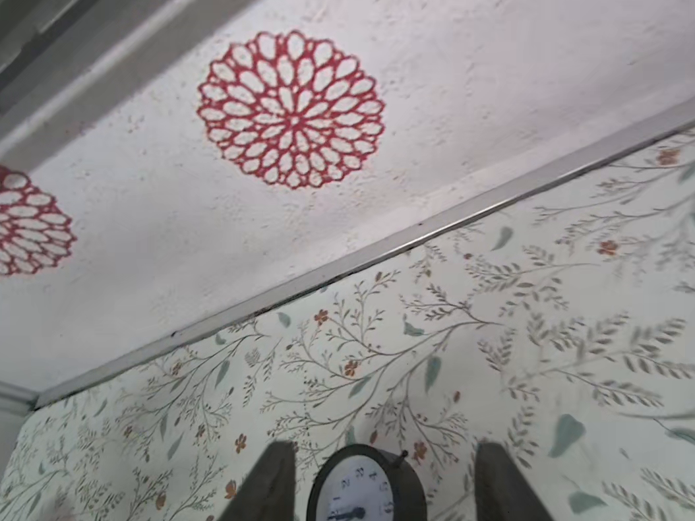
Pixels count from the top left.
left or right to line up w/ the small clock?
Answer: left
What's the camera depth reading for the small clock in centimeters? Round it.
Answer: 34
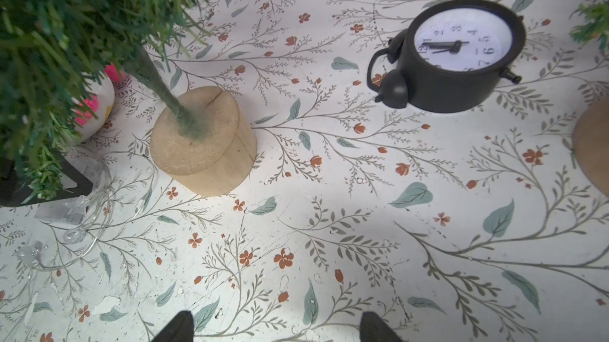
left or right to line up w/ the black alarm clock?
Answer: right
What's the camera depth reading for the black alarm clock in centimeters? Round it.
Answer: 20
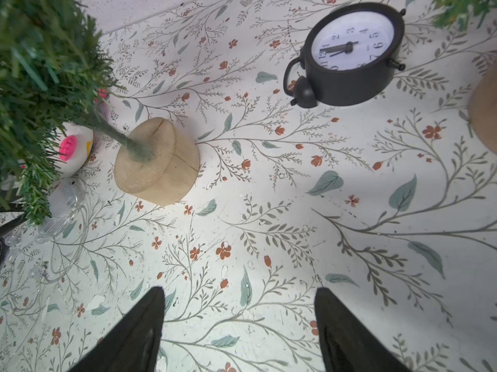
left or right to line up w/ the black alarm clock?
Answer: right
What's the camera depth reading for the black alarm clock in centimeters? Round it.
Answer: 21
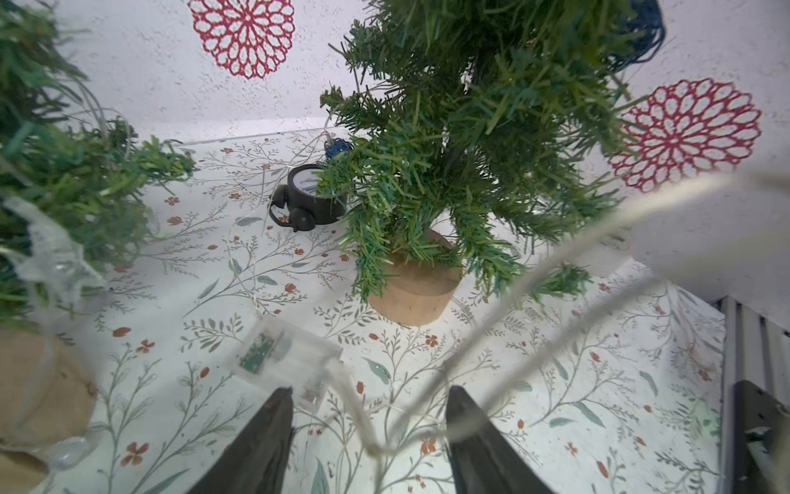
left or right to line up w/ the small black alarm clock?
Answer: left
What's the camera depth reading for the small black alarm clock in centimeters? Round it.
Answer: 37
